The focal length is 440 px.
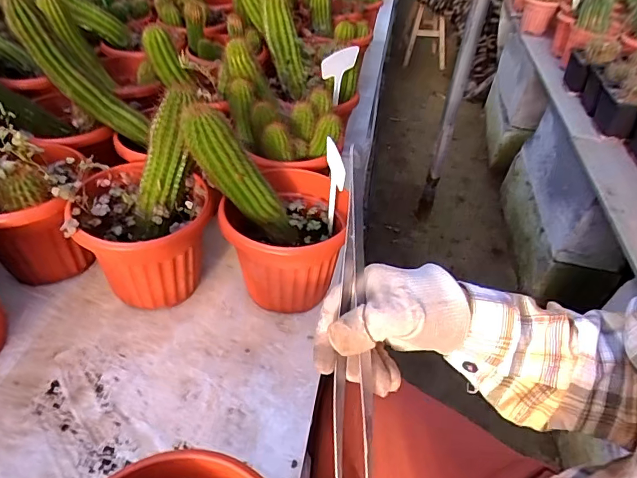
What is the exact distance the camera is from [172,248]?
0.580 meters

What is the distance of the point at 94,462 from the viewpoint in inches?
19.98

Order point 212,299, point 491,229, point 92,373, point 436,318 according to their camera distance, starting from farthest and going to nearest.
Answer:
point 491,229, point 212,299, point 92,373, point 436,318

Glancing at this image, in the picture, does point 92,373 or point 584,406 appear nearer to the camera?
point 584,406

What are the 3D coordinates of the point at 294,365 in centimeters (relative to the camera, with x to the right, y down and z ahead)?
(-3.3, 17.6, 61.3)

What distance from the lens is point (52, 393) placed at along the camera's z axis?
1.854ft

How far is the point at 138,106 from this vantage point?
761mm

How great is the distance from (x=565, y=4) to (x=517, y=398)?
2.230 metres

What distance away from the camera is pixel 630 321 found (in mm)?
332

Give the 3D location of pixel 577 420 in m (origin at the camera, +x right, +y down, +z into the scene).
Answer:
(0.212, 0.149, 0.360)

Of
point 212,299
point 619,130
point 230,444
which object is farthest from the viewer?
point 619,130

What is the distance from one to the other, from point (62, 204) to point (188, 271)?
186mm

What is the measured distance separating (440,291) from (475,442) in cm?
29.4

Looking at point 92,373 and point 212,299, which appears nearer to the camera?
point 92,373

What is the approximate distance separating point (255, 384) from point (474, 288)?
0.356 meters

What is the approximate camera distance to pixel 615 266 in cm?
123.3

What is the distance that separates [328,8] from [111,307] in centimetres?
92.0

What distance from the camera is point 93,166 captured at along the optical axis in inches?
25.14

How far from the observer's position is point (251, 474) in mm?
353

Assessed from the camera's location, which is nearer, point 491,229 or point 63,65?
point 63,65

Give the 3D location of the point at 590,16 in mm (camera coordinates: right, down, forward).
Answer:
(960, -784, 1552)

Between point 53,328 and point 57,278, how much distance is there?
0.091 meters

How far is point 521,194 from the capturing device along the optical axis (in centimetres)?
155.8
